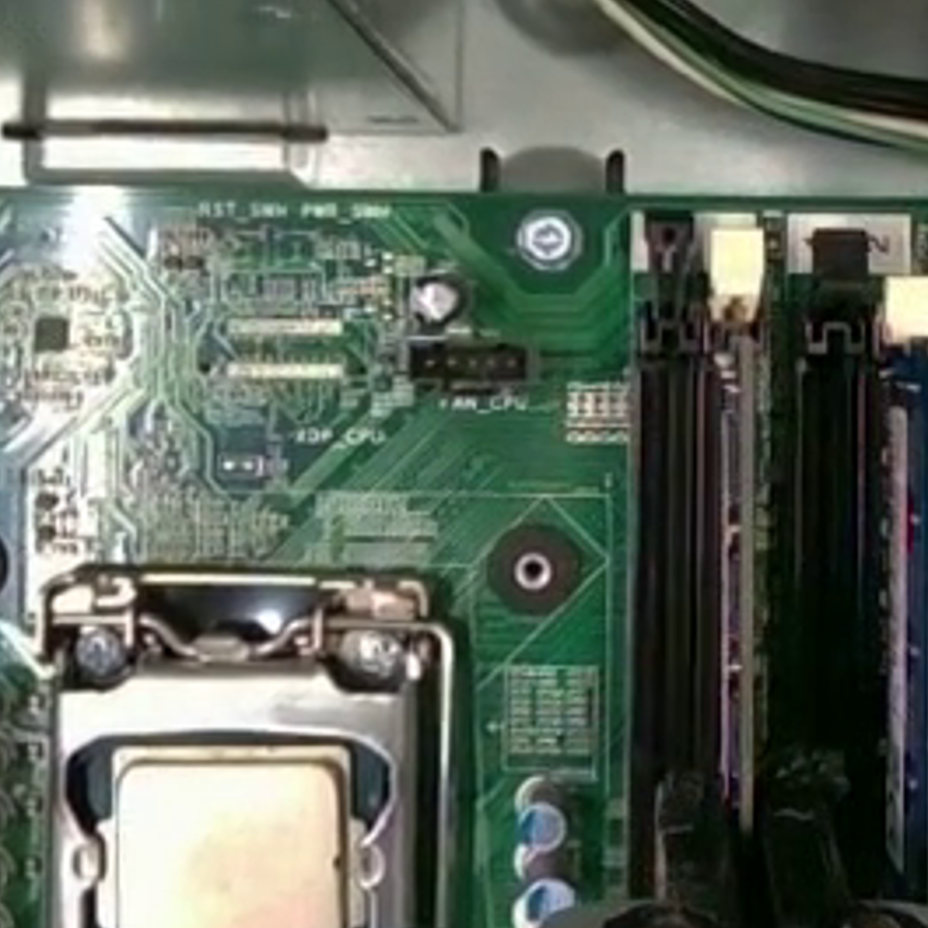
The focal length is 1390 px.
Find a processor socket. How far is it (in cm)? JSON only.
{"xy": [253, 726], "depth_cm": 17.6}
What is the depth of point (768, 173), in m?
0.19
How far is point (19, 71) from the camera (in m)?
0.15
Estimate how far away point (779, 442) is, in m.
0.17
